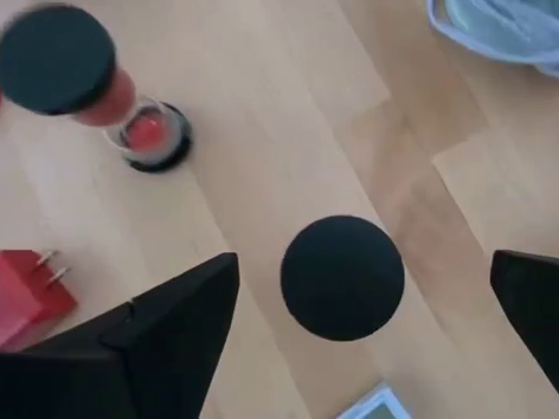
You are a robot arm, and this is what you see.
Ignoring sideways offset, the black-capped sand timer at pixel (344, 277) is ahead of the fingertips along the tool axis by 2.8 centimeters.
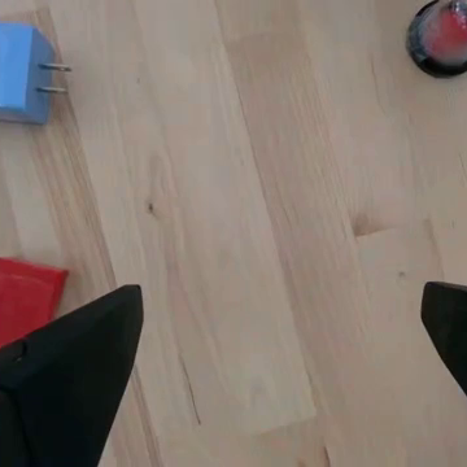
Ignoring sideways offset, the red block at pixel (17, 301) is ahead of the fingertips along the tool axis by 10.0 centimeters.
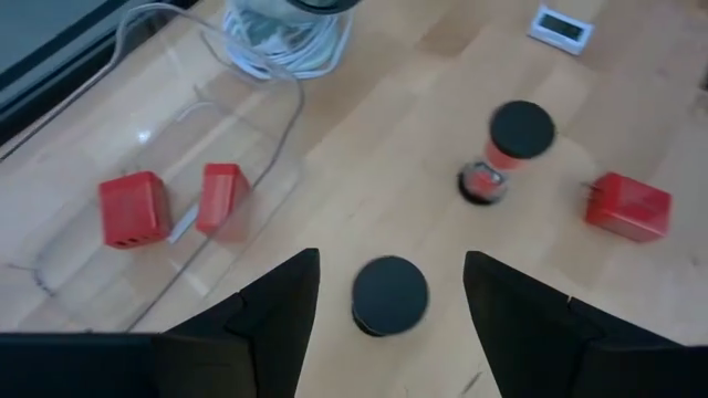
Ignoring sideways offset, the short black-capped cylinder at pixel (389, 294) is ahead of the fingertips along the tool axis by 8.3 centimeters.
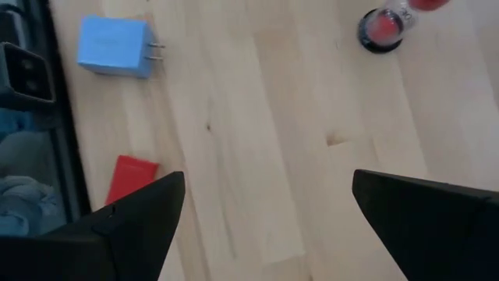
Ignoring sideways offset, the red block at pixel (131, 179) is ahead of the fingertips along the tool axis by 10.5 centimeters.
